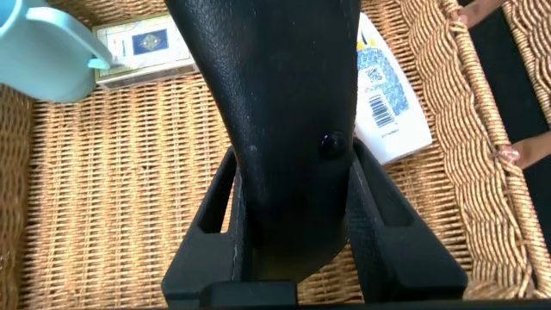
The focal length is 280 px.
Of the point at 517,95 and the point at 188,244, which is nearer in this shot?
the point at 188,244

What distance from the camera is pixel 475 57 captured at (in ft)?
0.65

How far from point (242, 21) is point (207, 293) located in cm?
6.4

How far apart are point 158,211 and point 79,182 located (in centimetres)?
8.3

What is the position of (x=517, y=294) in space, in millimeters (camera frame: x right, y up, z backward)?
(150, -85, -167)

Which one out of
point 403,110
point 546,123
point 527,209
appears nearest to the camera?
point 527,209

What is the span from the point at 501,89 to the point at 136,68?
0.34 metres

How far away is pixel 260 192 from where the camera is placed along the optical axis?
0.09 m

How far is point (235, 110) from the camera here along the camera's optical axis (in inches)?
3.11

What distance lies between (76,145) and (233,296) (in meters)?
0.28

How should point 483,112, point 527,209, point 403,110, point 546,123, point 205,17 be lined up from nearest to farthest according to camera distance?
point 205,17, point 527,209, point 483,112, point 403,110, point 546,123

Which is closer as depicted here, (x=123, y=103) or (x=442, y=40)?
(x=442, y=40)

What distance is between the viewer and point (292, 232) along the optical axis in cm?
10.6

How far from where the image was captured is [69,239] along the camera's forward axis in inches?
9.69

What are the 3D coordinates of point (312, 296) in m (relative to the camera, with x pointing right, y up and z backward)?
(0.034, -0.116, -0.224)

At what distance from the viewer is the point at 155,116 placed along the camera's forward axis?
0.881 feet

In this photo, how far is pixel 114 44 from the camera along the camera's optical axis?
10.44 inches

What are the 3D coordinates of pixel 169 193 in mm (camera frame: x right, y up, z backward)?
(-91, -36, -251)

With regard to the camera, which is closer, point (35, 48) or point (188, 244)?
point (188, 244)

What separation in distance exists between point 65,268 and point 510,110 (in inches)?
16.66

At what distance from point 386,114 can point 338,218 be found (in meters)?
0.14

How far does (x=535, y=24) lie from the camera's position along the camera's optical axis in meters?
0.26

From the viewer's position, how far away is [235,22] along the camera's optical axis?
0.07 metres
